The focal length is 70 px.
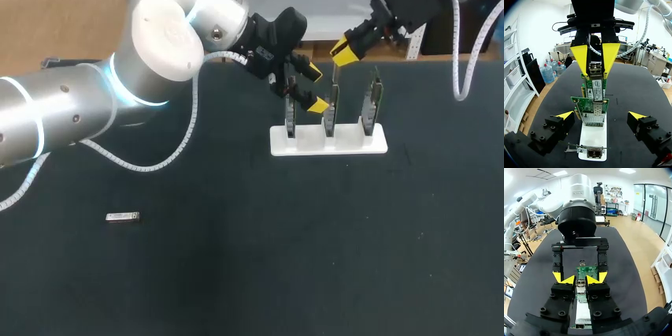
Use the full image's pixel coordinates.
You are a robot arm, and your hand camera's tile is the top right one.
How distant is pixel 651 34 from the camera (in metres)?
1.545

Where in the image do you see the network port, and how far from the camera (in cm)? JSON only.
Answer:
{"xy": [597, 107], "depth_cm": 12.4}

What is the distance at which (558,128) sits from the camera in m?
0.061

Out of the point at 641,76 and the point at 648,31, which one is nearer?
the point at 641,76

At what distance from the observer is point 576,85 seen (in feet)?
1.258

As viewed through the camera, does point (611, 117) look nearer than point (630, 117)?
No

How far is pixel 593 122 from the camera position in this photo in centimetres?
17.7

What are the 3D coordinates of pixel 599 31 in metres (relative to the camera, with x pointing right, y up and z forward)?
(0.019, 0.110, 0.125)

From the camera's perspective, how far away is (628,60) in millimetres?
1737

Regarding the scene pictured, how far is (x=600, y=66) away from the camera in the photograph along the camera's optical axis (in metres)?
0.093

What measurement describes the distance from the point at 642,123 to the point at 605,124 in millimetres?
180

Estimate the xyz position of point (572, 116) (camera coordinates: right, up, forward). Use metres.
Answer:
(-0.024, -0.047, 0.099)

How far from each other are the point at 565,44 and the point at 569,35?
0.719m

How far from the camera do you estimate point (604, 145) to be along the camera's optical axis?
15.6cm

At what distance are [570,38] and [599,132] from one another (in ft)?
9.046

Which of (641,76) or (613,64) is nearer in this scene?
(641,76)

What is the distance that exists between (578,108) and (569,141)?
5.74 inches

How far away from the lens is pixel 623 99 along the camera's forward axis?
286 millimetres
